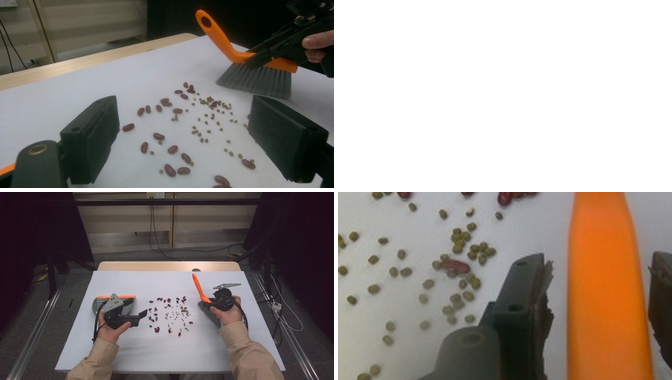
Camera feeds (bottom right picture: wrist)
**Question:** So how far away from us is the surface at column 493, row 253 in this picture?
**Answer:** About 18.9 centimetres

**Question:** So how far away from us is the surface at column 428, row 237 in this picture?
**Answer:** About 20.6 centimetres

**Question:** So how far away from us is the surface at column 447, row 211 in this picture?
**Answer:** About 21.1 centimetres

**Question:** So how far away from us is the surface at column 527, row 317 in this picture?
**Answer:** About 7.4 centimetres

